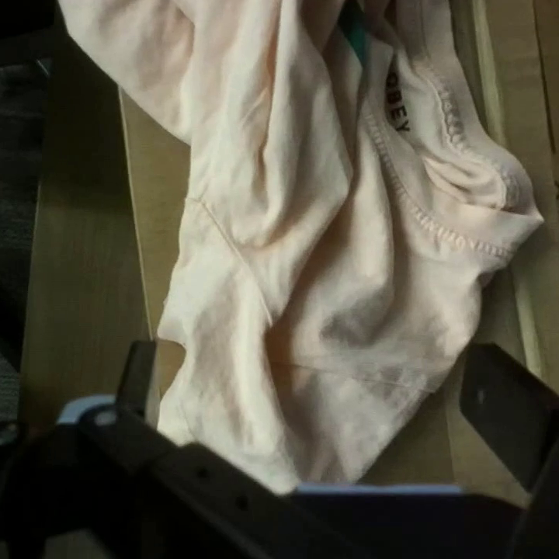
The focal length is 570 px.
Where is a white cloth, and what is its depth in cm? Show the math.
Pixel: (360, 210)
Opposite edges: (179, 247), (521, 168)
Size in the image = √((521 - 179)² + (247 - 168)²) = 351 px
Physical size ≈ 15.6 cm
Depth = focal length × physical size / size in the image = 570 × 15.6 / 351 = 25.3 cm
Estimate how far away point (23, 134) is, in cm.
124.2
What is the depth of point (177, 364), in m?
0.260
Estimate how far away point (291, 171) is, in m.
0.229
